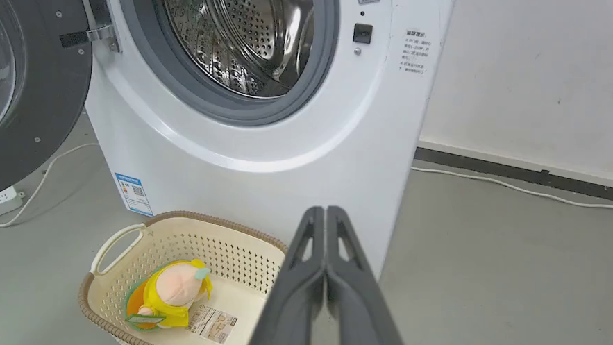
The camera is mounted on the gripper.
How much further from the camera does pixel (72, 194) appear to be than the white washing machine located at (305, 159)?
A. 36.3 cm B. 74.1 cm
A
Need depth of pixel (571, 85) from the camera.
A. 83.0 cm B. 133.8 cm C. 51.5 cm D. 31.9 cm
A
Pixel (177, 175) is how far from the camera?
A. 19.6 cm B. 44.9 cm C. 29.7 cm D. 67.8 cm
D
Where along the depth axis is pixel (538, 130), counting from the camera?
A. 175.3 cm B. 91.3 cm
B
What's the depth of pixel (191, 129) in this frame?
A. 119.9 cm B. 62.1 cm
B
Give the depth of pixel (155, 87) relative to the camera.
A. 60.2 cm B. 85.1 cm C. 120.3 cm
A
